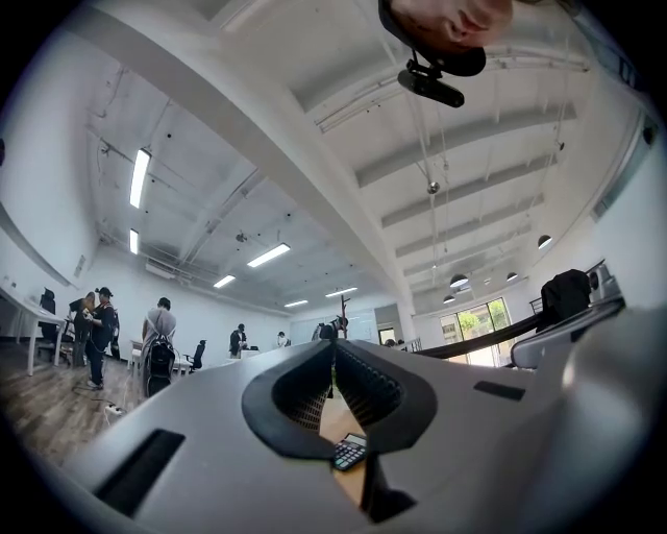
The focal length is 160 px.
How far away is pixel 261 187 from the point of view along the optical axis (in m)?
2.593

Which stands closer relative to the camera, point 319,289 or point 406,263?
point 406,263

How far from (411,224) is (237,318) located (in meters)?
6.807

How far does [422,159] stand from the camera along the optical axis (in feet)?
6.894

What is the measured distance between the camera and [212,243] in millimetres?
3788

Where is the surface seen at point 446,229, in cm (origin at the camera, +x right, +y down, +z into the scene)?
(323.5, -100.5, 383.9)

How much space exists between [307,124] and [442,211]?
3680 mm

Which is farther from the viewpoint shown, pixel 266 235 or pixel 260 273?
pixel 260 273

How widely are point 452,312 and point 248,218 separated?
8.329 meters

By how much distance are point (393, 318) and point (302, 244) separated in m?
4.332

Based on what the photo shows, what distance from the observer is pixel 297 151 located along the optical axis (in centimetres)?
103.6

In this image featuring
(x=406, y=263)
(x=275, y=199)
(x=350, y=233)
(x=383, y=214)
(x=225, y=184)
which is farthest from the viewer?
(x=406, y=263)

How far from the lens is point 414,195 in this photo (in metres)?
3.123

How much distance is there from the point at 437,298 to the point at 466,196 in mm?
5096

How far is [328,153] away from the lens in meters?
1.820

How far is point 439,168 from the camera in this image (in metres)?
2.416

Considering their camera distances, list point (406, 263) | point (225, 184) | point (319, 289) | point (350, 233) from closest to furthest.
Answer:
1. point (350, 233)
2. point (225, 184)
3. point (406, 263)
4. point (319, 289)

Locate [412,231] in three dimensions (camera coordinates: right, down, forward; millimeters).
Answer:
(2281, -983, 4162)

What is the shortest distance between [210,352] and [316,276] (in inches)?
188.55

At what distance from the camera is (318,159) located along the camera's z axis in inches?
54.90

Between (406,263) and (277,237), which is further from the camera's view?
(406,263)

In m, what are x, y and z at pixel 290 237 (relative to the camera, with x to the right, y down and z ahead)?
(-1.082, -0.732, 3.980)

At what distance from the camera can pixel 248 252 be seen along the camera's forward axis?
4395 millimetres
